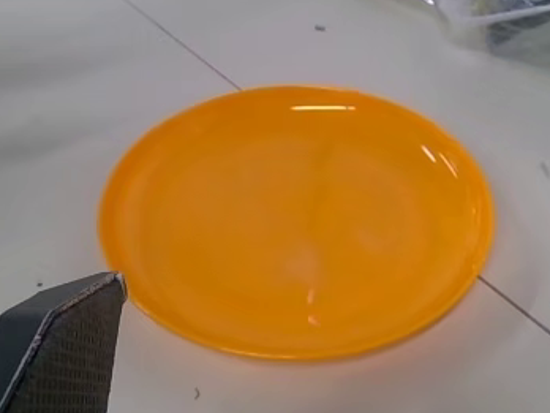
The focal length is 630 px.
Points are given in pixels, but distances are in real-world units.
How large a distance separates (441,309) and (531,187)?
0.434 ft

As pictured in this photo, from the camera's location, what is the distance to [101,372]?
0.090 m

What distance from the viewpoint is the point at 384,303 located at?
30.1 cm

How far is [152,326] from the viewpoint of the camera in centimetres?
29.8

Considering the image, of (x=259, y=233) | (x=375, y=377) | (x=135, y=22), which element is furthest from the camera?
(x=135, y=22)

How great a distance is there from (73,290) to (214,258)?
24.4cm

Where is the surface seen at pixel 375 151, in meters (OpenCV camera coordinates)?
(0.061, -0.033, 0.392)

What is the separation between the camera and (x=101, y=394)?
0.090m

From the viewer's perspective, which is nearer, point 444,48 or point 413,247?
point 413,247

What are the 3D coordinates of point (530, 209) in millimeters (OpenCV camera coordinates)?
(143, 2, 361)

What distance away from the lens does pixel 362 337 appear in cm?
28.0

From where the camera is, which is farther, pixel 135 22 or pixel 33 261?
pixel 135 22

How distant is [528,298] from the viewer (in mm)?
311

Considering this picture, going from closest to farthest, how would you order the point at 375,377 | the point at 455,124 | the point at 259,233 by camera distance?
the point at 375,377
the point at 259,233
the point at 455,124

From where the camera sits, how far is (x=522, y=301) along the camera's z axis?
1.015 ft

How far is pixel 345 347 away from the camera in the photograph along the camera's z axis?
0.275 m

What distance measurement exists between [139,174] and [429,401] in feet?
0.661

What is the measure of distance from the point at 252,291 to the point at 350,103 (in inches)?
6.25

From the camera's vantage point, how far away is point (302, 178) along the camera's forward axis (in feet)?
1.238

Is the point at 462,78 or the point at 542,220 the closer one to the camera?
the point at 542,220

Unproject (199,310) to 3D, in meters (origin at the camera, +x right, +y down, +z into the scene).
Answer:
(-0.036, 0.050, 0.298)

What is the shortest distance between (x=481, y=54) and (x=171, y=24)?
0.805 ft

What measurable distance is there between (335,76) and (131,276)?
235 mm
